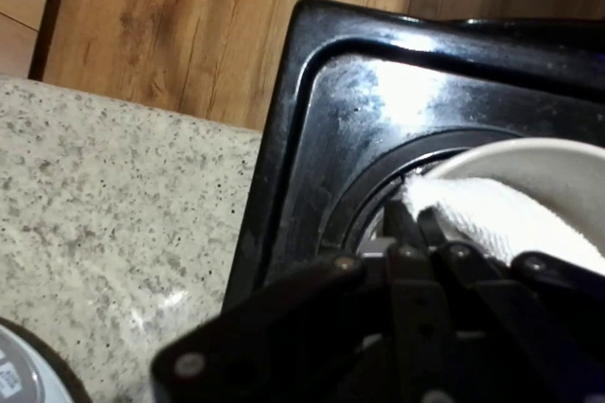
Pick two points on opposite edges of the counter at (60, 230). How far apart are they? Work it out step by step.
Physical span ≈ 18.3 cm
Opposite edges: (37, 335), (91, 94)
Apparent span = √((91 − 37)² + (335 − 94)²) = 247 px
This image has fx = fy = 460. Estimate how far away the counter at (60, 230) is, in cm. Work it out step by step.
Depth = focal length × physical span / apparent span = 460 × 18.3 / 247 = 34.1 cm
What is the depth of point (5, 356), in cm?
28.0
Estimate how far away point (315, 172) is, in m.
0.284
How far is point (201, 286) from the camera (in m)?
0.328
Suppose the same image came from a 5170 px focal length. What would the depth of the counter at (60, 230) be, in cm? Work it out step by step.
Depth = focal length × physical span / apparent span = 5170 × 18.3 / 247 = 383.0 cm
